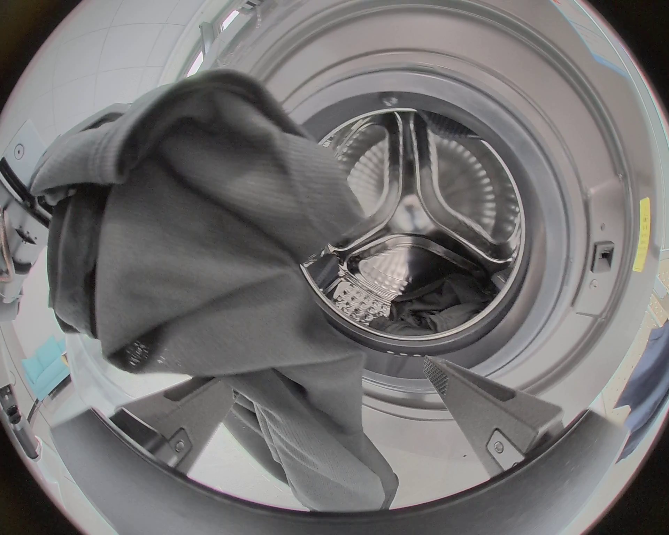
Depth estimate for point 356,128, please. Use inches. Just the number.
14.1
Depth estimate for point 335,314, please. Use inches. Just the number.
11.9
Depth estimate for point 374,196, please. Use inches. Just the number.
15.7
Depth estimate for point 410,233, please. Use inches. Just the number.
15.2
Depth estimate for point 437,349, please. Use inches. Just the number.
8.3
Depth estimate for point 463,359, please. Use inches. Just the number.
6.2
